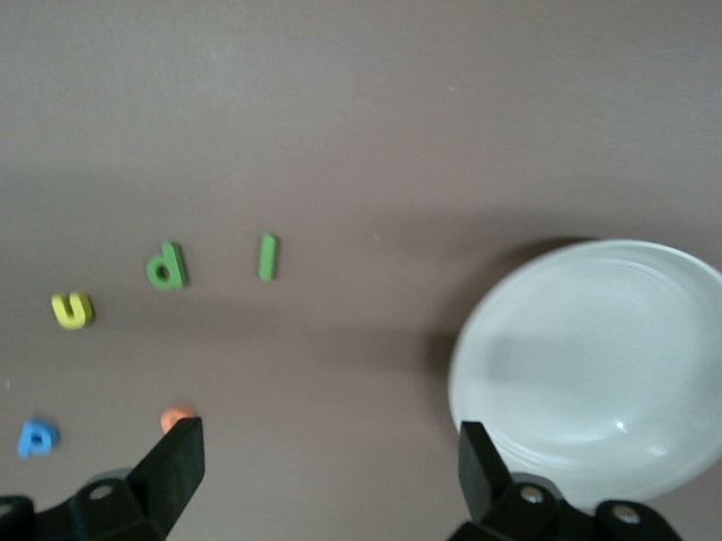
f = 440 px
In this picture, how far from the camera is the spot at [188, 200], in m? 0.299 m
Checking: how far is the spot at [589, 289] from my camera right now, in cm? 29.1 cm
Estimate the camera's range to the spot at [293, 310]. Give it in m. 0.317 m
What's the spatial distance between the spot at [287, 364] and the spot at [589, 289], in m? 0.220 m
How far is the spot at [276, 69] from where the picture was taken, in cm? 27.3 cm
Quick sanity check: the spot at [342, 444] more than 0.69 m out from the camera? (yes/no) no
